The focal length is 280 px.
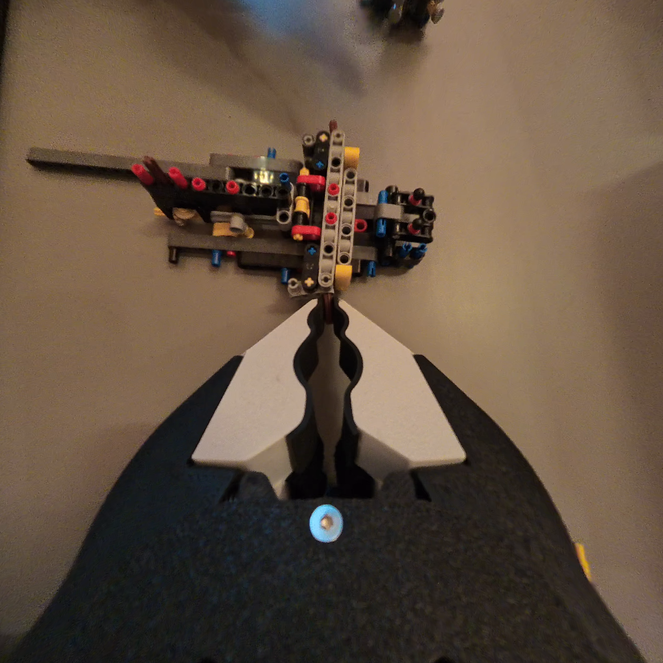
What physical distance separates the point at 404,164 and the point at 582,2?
0.593ft

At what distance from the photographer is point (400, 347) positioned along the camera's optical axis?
0.10 metres

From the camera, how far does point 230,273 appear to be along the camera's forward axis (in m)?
0.16

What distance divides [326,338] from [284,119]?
0.14 meters

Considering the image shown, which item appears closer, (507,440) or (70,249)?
(507,440)

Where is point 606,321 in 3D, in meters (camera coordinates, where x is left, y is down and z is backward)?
(-0.164, -0.006, -0.166)

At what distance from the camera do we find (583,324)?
0.17 m

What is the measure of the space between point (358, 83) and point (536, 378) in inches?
8.48

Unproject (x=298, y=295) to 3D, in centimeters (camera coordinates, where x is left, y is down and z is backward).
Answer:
(1.7, -1.8, -14.1)

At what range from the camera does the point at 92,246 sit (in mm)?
162

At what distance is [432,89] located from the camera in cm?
18.3

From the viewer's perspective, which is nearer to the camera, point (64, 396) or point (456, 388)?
point (456, 388)

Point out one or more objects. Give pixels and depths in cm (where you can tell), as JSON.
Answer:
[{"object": "brown axle", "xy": [327, 307]}, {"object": "pale grey beam", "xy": [332, 208], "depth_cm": 13.6}, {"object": "grey table", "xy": [107, 323], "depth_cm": 15.6}, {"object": "brick build", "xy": [287, 211], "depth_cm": 13.9}]

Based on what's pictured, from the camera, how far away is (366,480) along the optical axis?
0.15 metres

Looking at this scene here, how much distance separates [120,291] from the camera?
15.9 centimetres

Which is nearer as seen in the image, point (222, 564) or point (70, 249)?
point (222, 564)

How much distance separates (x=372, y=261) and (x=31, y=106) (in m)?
0.23

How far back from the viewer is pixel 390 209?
0.14 m
